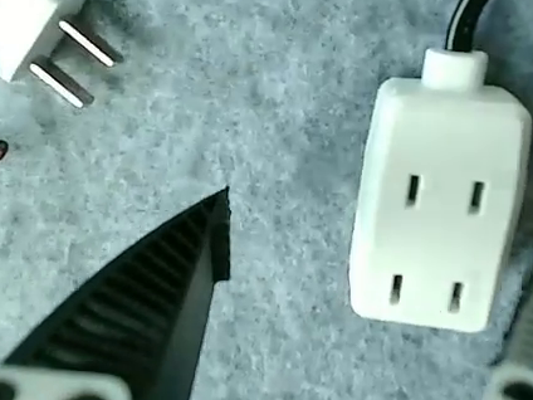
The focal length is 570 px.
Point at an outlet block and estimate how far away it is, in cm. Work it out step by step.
Position in the image: (436, 193)
Opposite edges: (421, 325), (462, 51)
Size in the image = √((462 - 421)² + (325 - 51)²) = 277 px
Physical size ≈ 5.5 cm
Distance from the camera = focal length × physical size / size in the image = 570 × 5.5 / 277 = 11.3 cm
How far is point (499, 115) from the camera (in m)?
0.103
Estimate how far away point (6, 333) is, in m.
0.160
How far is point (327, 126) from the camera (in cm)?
12.5
